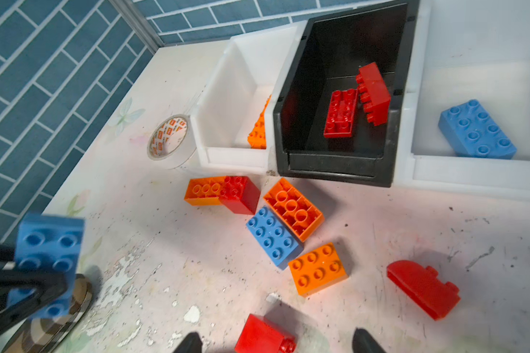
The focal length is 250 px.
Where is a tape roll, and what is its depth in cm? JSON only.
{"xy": [170, 145], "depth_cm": 43.5}
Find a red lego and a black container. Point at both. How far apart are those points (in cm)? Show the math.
Red lego: pixel (432, 295), depth ≈ 18.2 cm
Black container: pixel (350, 39), depth ≈ 29.9 cm
Offset across the image ≈ 25.0 cm
Depth offset = 29.9 - 18.2 = 11.7 cm
Distance = √(offset across the image² + depth offset²) = √(25.0² + 11.7²) = 27.6 cm
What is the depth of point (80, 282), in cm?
34.4
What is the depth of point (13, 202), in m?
0.530
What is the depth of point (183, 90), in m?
0.510
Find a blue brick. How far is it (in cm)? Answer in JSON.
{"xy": [476, 137], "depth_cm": 22.4}
